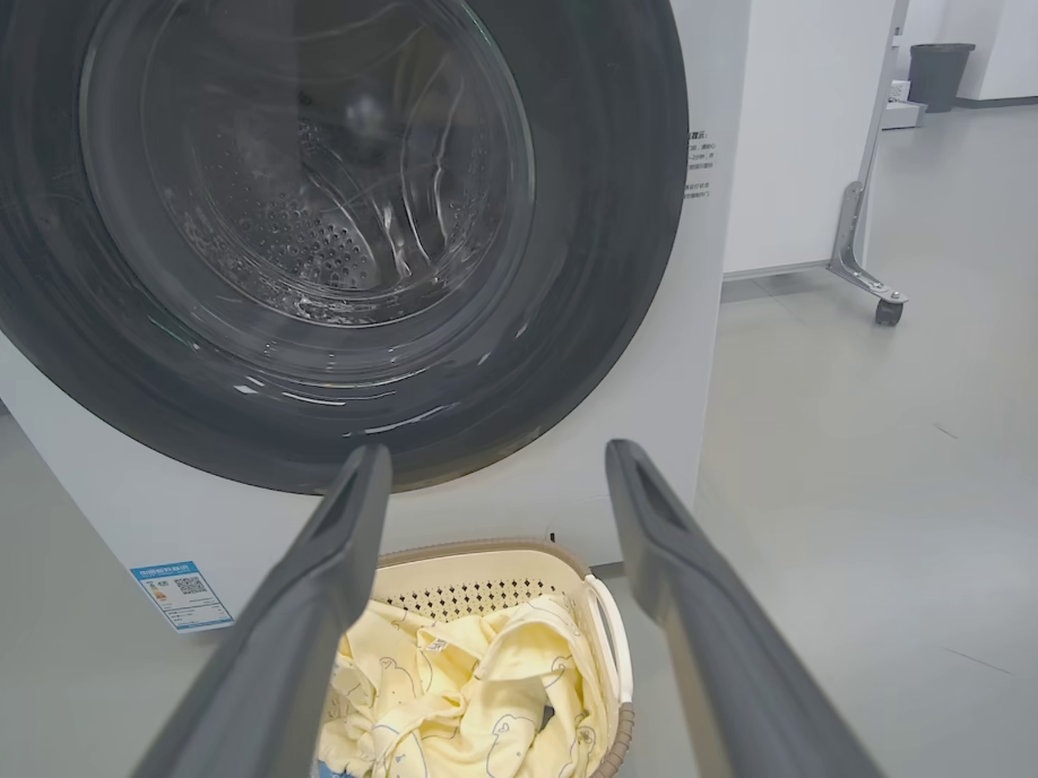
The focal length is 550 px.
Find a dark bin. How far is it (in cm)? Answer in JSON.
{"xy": [941, 58], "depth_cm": 245.4}
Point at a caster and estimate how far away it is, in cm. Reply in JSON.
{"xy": [890, 310], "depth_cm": 105.2}
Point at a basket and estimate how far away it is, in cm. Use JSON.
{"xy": [448, 581], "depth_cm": 54.2}
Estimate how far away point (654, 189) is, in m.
0.361
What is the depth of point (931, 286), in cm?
118.0
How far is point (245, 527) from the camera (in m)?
0.544
